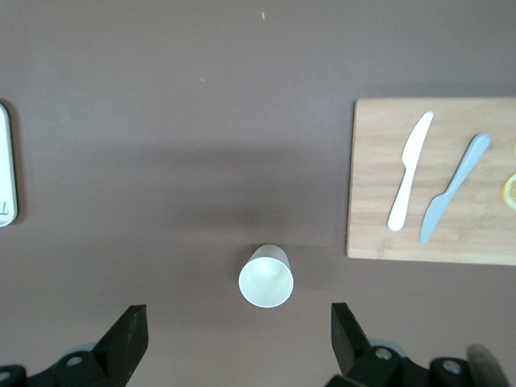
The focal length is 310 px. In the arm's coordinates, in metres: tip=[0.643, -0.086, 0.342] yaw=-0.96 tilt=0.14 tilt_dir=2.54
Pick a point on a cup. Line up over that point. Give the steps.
Cup: pixel (266, 280)
Where the gripper would land: (277, 197)
Error right in the picture ≈ -0.016 m
Error up in the picture ≈ -0.126 m
Picture right, in the arm's axes = (cos(yaw), sin(yaw)) = (cos(-0.96), sin(-0.96)) = (0.574, -0.819)
Picture up, in the arm's axes = (-sin(yaw), cos(yaw)) = (0.819, 0.574)
Move = error right × picture right + error up × picture up = -0.016 × (0.574, -0.819) + (-0.126) × (0.819, 0.574) = (-0.112, -0.059) m
Target = tip + move = (0.643, -0.086) + (-0.112, -0.059) = (0.531, -0.145) m
Length of the move = √((-0.112)² + (-0.059)²) = 0.127 m
Lined up to begin with (within 0.02 m)? 0.127 ≥ 0.02, so no
